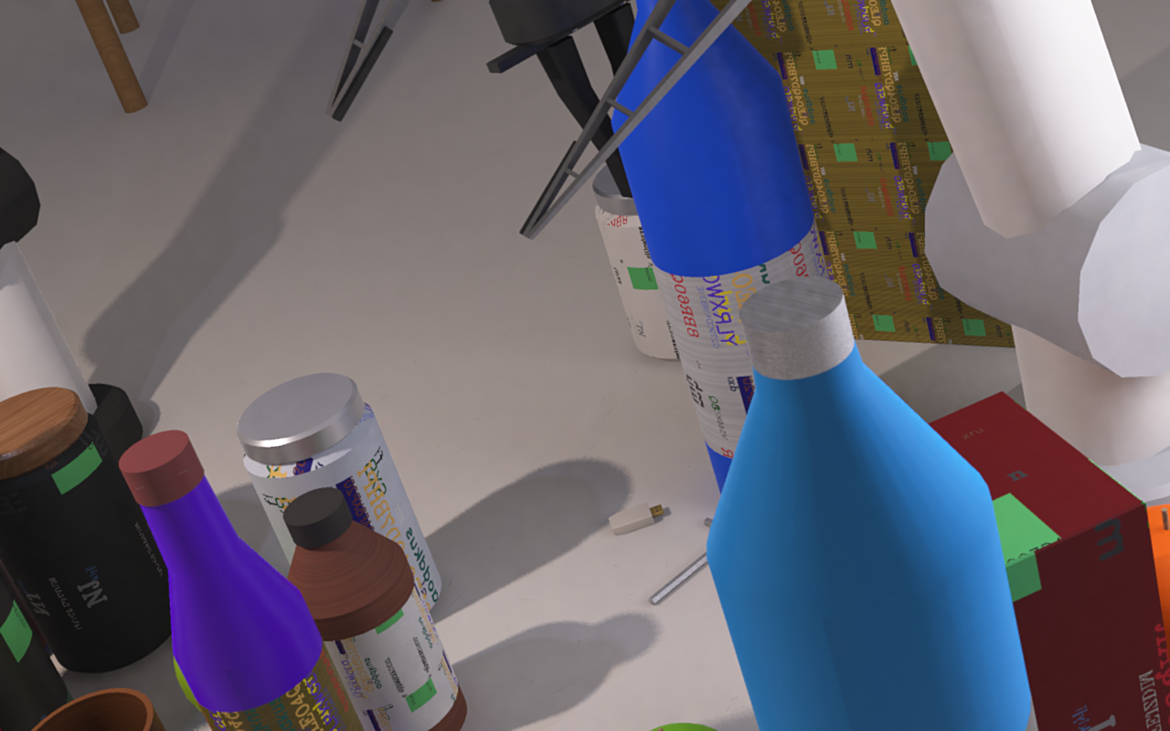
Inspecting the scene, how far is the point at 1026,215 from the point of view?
761 mm

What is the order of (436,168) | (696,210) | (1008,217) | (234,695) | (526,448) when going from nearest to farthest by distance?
(234,695) → (1008,217) → (696,210) → (526,448) → (436,168)

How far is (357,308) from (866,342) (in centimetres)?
43.7

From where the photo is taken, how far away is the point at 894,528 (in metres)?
0.478

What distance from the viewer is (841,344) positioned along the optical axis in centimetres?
47.3

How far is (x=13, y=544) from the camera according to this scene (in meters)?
0.931

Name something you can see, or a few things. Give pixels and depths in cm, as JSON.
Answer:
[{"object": "bottle", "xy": [371, 619], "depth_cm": 79.5}, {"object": "plug", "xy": [634, 518], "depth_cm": 95.3}]

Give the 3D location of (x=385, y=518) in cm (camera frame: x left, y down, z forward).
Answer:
(10.6, 8.2, 89.9)

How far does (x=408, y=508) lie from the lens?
0.921m

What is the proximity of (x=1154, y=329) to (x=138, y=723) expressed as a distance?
52.0 cm

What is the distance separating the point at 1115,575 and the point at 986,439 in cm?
7.3

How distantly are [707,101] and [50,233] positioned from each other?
1040 millimetres

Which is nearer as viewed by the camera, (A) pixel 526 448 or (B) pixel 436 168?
(A) pixel 526 448

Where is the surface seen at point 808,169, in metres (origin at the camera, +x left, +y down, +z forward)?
(-0.134, -0.117, 1.010)

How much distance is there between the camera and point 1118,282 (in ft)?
2.463

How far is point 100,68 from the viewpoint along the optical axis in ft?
7.079

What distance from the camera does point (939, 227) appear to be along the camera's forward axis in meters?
0.824

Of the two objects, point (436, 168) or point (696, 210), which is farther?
point (436, 168)
